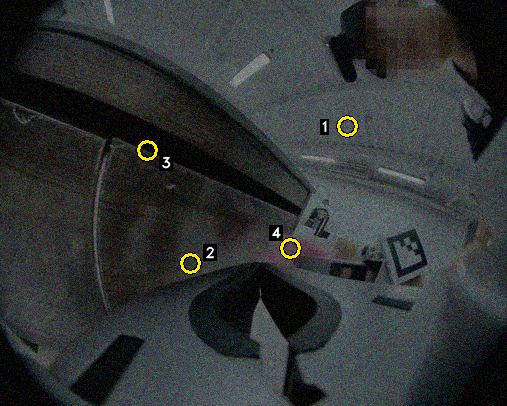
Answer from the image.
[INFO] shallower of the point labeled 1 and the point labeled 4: point labeled 4
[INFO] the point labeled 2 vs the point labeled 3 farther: point labeled 2
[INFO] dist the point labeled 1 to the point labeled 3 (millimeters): 3410
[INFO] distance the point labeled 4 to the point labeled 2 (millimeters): 159
